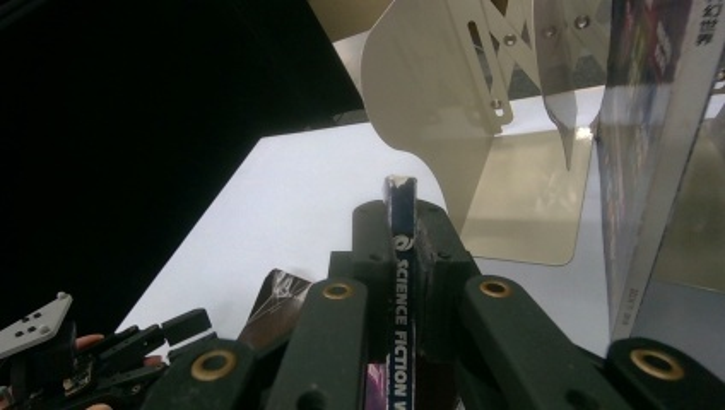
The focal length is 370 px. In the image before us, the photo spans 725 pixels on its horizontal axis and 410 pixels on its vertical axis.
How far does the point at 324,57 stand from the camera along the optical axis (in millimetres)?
1477

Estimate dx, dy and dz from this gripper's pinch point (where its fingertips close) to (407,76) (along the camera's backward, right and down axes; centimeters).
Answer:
(-13.0, 2.1, -9.1)

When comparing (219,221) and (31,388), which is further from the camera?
(219,221)

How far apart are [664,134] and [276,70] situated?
64.75 inches

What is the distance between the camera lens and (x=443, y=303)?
79mm

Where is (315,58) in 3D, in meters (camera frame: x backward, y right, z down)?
(-1.494, -0.189, -0.592)

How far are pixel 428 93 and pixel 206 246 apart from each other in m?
0.378

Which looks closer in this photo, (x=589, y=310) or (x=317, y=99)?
(x=589, y=310)

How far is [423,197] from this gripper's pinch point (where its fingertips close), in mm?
248

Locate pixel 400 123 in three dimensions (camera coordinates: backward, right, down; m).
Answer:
(-0.239, 0.025, -0.053)

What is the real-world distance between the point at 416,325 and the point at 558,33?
0.249 m

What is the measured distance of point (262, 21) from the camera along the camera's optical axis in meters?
1.420

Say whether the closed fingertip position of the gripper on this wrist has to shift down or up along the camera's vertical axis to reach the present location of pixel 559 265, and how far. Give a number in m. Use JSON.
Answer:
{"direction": "down", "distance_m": 0.033}

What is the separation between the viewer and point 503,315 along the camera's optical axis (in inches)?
2.49

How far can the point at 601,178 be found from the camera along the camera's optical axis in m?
0.267

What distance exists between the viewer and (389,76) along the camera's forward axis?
226 mm

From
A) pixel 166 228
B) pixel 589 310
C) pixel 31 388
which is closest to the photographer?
pixel 589 310

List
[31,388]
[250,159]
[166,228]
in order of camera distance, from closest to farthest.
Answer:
[31,388] < [250,159] < [166,228]

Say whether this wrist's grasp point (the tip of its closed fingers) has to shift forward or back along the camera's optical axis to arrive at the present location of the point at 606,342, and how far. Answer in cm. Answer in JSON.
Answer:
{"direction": "forward", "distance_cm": 9.6}

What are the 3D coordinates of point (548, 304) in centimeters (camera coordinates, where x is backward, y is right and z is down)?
(-23.7, 11.9, 6.3)

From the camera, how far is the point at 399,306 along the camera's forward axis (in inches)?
3.53

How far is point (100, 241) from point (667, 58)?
4.359 feet

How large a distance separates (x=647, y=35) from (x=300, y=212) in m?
0.367

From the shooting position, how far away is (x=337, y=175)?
45.4cm

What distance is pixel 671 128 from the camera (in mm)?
95

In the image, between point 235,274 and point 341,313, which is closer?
point 341,313

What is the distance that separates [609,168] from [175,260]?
0.519m
